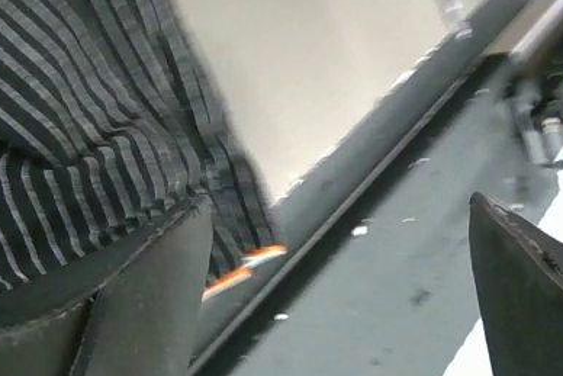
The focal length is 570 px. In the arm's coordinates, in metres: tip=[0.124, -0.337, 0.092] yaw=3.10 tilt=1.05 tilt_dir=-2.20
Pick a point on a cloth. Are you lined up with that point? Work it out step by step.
Cloth: at (25, 37)
Going straight down, the gripper lands at: (244, 190)
Gap right in the picture ~ -0.063 m
Gap up in the picture ~ 0.043 m
Picture right, in the arm's axes = (cos(yaw), sin(yaw)) = (cos(3.10), sin(3.10)) = (-0.999, 0.042)
Picture up, in the arm's axes = (-sin(yaw), cos(yaw)) = (-0.042, -0.999)
Move = gap right * picture right + gap up * picture up = -0.063 * (-0.999, 0.042) + 0.043 * (-0.042, -0.999) = (0.061, -0.046) m
Goal = tip + move = (0.124, -0.337) + (0.061, -0.046) = (0.185, -0.383) m
Length of the move = sqrt(0.061**2 + (-0.046)**2) = 0.076 m
Lined up (within 0.02 m)? 0.076 >= 0.02, so no
